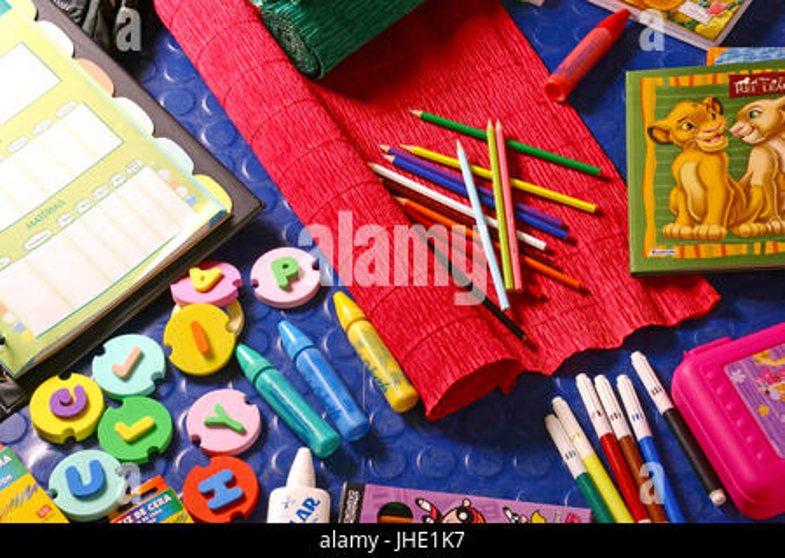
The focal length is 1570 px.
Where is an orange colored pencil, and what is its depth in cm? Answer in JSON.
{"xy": [496, 244], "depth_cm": 127.8}
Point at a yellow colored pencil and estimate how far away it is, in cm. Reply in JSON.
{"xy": [513, 180], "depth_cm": 129.9}
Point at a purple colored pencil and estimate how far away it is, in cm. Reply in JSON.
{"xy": [461, 190], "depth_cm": 129.2}
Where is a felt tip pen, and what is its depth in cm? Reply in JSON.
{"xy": [679, 429], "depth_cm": 121.0}
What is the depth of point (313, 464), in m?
1.204
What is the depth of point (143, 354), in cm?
123.6
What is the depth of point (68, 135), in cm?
128.4
